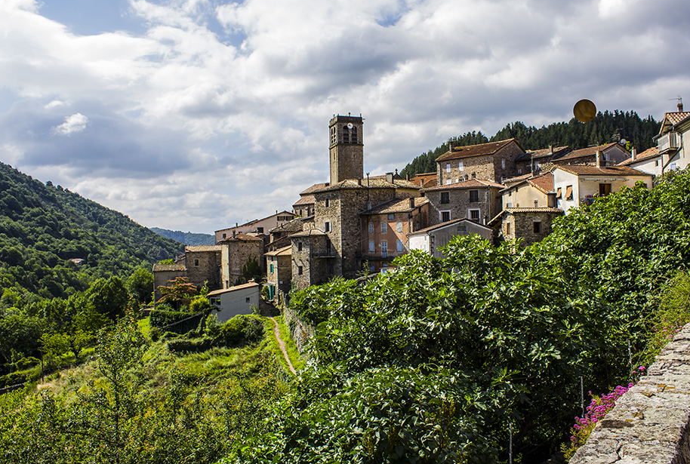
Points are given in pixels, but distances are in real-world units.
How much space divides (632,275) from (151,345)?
34.9 meters

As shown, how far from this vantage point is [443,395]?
206 inches

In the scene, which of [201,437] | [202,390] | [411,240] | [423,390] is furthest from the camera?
[411,240]

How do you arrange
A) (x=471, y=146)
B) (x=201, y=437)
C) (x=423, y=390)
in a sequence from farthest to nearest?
(x=471, y=146), (x=201, y=437), (x=423, y=390)

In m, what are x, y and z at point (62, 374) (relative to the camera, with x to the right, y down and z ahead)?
(-26.03, 13.15, 39.25)

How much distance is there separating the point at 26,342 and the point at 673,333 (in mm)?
55652

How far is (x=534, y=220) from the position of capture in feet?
91.1

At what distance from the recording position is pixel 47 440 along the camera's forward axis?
34.4ft

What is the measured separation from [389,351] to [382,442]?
2.86 m

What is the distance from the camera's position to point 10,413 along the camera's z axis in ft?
47.0

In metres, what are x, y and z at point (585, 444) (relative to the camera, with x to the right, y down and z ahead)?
(1.79, 1.58, 3.06)

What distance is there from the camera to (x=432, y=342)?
734 centimetres

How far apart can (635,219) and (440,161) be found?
43.5 metres

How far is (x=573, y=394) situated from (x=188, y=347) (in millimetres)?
32272

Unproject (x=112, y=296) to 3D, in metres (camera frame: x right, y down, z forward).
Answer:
(-31.12, 8.58, 56.70)

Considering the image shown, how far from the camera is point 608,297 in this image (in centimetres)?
1014

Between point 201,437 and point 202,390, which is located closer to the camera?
point 201,437

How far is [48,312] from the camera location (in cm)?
5329

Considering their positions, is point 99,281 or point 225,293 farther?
point 99,281

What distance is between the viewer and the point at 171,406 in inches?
583

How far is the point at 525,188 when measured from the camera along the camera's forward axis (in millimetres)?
31497

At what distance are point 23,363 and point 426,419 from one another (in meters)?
50.8

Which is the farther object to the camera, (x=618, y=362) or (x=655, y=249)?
(x=655, y=249)
